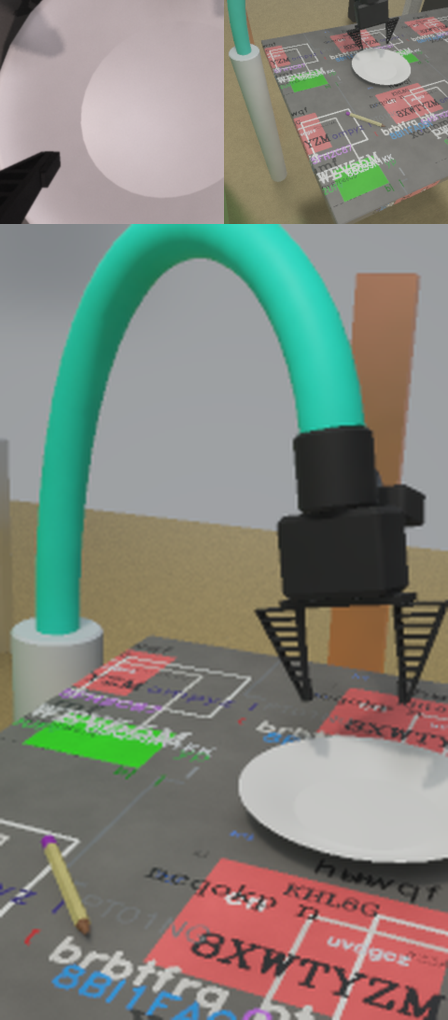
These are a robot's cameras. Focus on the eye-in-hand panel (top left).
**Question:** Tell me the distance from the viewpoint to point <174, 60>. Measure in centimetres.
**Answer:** Looks like 18.4 cm.

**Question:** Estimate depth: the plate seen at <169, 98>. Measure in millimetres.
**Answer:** I'd estimate 192 mm.

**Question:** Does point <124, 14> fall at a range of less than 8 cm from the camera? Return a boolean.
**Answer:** false

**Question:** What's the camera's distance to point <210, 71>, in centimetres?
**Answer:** That's 18.8 cm.

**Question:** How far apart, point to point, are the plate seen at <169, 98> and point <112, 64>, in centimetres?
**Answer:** Somewhere around 3.5 cm.

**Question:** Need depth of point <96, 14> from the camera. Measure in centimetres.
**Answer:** Roughly 16.4 cm from the viewpoint.

